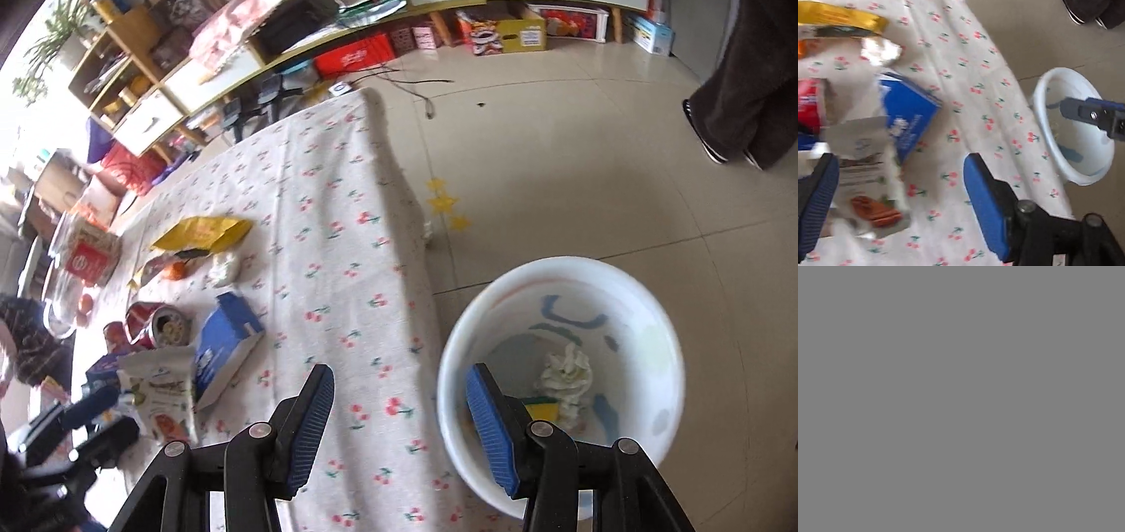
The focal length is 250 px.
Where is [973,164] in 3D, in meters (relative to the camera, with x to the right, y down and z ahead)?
(0.006, 0.014, 0.112)

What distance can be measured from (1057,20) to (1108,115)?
961 millimetres

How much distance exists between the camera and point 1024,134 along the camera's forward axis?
0.290 m

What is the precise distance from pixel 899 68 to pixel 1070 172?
0.821ft

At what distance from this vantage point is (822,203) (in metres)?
0.086

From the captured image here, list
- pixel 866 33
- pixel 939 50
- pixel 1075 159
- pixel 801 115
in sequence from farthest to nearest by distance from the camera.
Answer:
pixel 1075 159 → pixel 939 50 → pixel 866 33 → pixel 801 115

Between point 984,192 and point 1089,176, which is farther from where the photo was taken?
point 1089,176

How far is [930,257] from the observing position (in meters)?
0.205

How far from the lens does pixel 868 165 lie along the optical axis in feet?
0.595

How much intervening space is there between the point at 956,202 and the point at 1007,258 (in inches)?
6.18

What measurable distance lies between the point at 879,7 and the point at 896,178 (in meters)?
0.208

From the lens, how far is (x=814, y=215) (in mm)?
75

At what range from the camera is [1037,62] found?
0.806 m

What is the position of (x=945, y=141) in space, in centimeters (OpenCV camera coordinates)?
(-1.6, 0.8, 24.3)

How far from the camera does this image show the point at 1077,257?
0.072 m

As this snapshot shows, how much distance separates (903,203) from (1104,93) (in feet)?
3.326

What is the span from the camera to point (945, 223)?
0.719ft

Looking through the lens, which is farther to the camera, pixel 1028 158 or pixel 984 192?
pixel 1028 158

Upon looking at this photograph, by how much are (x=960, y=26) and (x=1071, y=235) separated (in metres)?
0.291

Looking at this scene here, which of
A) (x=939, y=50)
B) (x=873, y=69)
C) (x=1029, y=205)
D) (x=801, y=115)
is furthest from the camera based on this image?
(x=939, y=50)

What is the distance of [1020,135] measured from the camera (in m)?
0.287

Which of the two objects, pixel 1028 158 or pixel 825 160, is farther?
pixel 1028 158

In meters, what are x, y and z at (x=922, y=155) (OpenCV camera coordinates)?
(-0.036, 0.022, 0.231)
